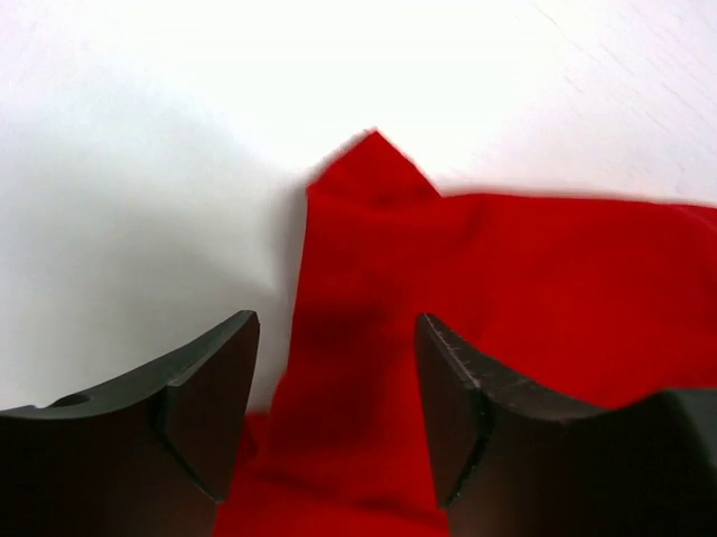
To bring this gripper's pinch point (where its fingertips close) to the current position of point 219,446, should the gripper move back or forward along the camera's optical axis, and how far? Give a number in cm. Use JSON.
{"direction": "back", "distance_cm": 4.2}

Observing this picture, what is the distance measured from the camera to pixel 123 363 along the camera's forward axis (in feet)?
0.53

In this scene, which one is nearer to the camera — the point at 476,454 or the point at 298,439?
the point at 476,454

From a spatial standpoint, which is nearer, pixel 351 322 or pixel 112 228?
pixel 112 228

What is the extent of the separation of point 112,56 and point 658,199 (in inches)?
9.25

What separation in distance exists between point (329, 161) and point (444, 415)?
0.10 metres

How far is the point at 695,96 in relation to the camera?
0.650 feet

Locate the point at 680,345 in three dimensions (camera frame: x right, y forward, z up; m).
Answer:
(0.173, 0.228, -0.038)

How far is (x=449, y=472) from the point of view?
9.4cm

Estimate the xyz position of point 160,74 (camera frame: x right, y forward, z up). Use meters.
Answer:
(-0.063, 0.144, 0.066)

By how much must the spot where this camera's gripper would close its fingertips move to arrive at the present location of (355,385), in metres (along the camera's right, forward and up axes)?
(0.008, 0.032, -0.030)

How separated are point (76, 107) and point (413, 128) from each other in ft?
0.38

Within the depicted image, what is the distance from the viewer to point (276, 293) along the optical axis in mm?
171

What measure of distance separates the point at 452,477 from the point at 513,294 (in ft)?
0.40

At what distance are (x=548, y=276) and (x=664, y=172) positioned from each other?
0.08 m

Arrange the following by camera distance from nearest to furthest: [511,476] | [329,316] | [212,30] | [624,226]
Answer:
1. [511,476]
2. [212,30]
3. [329,316]
4. [624,226]

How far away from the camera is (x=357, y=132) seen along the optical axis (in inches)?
6.47

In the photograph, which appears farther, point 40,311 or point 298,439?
point 298,439

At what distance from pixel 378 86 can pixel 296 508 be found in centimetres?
17.3

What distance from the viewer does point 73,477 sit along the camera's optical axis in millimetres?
56

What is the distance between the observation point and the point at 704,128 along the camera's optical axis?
0.20m

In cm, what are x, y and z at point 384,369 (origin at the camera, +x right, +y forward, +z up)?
(1.4, 18.3, -4.0)

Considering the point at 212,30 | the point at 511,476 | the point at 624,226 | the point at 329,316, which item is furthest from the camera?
the point at 624,226

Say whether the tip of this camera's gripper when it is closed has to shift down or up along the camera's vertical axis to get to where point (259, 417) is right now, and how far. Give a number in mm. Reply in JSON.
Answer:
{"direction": "down", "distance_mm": 43}

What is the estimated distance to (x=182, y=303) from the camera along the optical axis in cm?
16.3

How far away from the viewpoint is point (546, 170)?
18.8 centimetres

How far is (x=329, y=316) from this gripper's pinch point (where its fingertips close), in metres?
0.03
